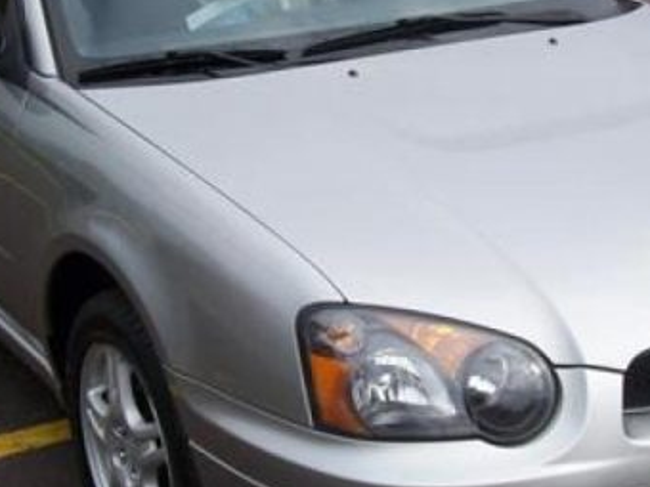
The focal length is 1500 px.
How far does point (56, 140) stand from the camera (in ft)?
11.0

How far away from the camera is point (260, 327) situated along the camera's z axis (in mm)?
2706

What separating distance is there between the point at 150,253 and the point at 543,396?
0.85 metres

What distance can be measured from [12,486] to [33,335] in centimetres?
44

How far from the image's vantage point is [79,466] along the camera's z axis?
3552 millimetres

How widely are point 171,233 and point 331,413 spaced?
539 mm

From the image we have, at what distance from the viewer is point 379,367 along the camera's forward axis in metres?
2.62

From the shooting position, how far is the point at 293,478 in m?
2.65

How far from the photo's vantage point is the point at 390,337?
2.64m

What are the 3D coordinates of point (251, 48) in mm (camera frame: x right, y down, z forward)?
(-175, -463, 3566)

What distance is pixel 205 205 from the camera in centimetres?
291

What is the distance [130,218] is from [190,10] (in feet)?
2.60

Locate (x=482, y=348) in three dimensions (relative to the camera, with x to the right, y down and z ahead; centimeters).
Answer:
(27, 18, 261)

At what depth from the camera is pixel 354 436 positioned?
2.62 meters

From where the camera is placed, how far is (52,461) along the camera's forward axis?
156 inches

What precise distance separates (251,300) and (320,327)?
153 millimetres

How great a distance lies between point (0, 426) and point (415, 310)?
1877 mm

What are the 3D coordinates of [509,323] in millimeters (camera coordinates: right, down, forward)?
(322, 140, 2628)
